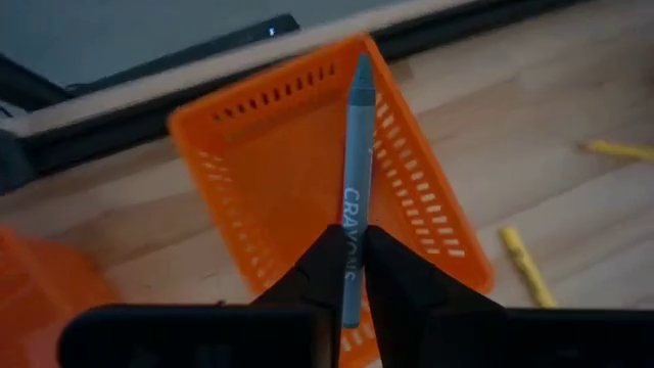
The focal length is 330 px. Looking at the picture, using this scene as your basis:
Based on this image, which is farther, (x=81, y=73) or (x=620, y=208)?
(x=81, y=73)

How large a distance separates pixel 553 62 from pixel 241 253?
0.862ft

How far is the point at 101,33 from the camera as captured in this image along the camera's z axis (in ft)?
3.292

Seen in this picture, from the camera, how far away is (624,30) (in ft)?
0.849

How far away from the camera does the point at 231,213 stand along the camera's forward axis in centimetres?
18.0

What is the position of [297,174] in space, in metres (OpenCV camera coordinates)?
(-0.020, -0.008, 0.217)

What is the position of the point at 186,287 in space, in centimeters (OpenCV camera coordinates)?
(-8.9, 6.3, 20.5)

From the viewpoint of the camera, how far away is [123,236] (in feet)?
0.668

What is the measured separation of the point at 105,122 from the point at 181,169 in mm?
50

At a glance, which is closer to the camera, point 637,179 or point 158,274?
point 158,274

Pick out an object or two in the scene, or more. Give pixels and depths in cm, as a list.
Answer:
- grey crayon (356,175): 9.4 cm

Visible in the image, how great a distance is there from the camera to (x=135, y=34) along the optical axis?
39.87 inches

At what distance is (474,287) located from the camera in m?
0.172

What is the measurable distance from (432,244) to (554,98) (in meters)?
0.153

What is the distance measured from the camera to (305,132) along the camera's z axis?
8.63 inches

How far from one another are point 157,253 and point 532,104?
28.0 cm

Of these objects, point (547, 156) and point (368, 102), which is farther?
point (547, 156)

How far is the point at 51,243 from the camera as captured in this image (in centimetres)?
17.9
